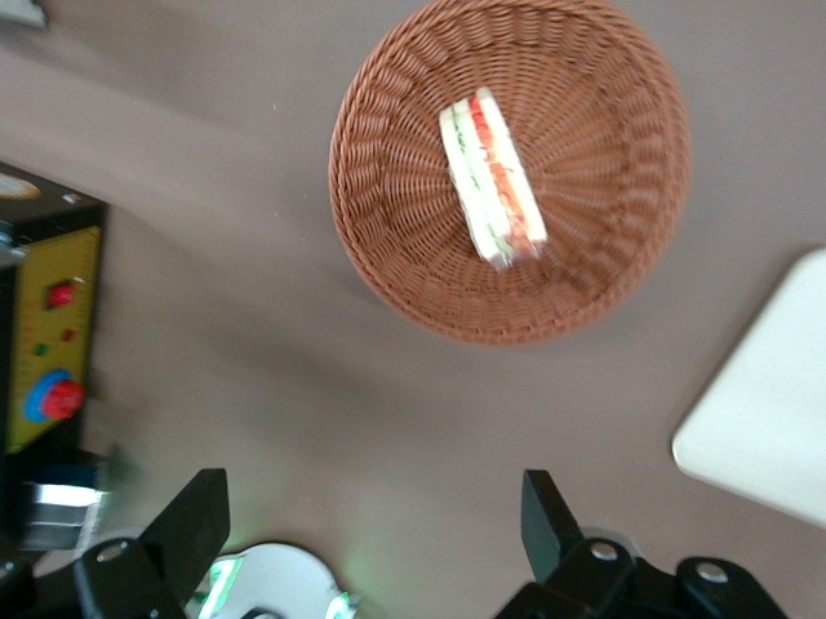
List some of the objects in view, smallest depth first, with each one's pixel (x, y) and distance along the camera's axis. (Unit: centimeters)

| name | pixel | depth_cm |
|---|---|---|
| wrapped sandwich | [506, 226] | 36.6 |
| brown wicker basket | [596, 117] | 43.0 |
| yellow black control box | [50, 234] | 44.4 |
| white rectangular board | [758, 431] | 53.0 |

